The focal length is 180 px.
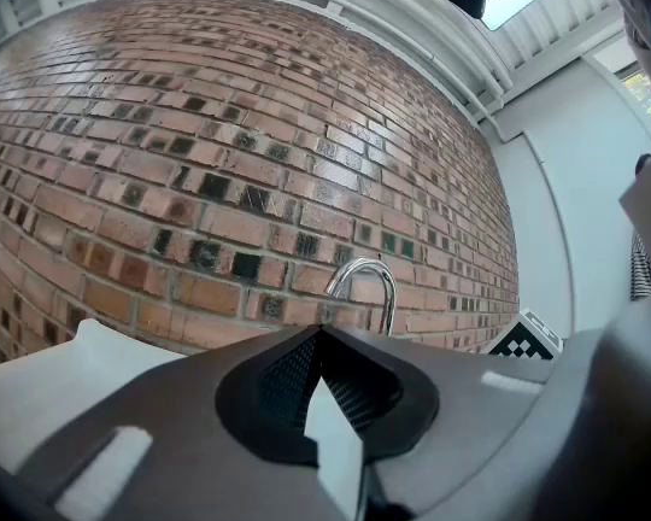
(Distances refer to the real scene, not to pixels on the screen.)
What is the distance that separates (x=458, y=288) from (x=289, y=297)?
1.851 ft

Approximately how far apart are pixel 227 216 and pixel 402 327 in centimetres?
45.0

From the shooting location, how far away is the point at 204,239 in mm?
265

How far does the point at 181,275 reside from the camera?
0.245 m

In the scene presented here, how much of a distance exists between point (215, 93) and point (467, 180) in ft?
3.409

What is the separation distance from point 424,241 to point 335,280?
366mm

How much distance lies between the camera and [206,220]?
268mm

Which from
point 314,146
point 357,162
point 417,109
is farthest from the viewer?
point 417,109

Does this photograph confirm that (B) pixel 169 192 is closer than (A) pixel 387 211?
Yes

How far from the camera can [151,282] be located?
222 millimetres

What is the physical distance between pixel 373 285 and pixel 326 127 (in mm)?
405

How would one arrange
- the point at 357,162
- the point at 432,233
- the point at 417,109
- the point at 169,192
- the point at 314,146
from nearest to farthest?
the point at 169,192 < the point at 314,146 < the point at 357,162 < the point at 432,233 < the point at 417,109

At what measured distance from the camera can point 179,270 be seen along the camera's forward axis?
0.800ft

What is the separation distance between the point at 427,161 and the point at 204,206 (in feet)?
2.332

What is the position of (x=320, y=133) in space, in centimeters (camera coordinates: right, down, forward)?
(-1.1, -30.9, 38.0)

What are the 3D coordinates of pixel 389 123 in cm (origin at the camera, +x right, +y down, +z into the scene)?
(22.7, -46.2, 50.4)

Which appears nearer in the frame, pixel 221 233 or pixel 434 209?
pixel 221 233

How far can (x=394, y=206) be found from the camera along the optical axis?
45.2cm

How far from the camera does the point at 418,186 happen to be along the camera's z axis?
0.512 m

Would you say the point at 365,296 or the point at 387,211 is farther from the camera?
the point at 387,211

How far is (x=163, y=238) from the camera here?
23.5 centimetres

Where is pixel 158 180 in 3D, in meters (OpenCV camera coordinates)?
(-0.298, -0.136, 0.232)

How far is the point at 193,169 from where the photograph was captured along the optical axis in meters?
0.261
